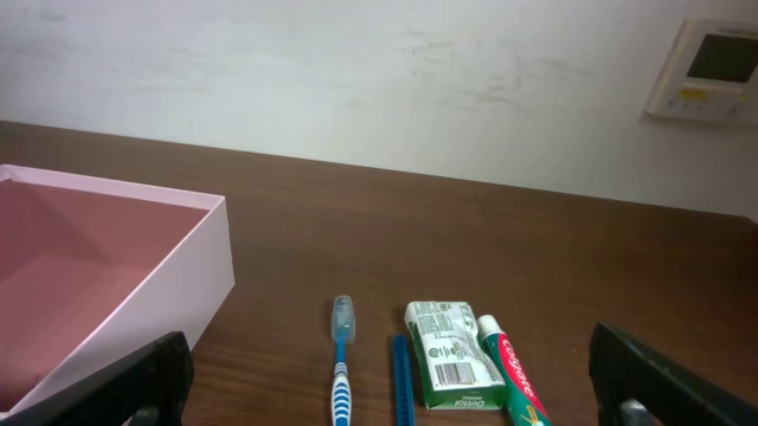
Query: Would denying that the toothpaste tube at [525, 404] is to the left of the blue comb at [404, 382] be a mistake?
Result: No.
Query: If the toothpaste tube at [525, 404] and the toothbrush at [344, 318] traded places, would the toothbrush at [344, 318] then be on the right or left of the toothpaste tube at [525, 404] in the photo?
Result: Right.
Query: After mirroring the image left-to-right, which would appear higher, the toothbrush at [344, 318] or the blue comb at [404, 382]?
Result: The toothbrush.
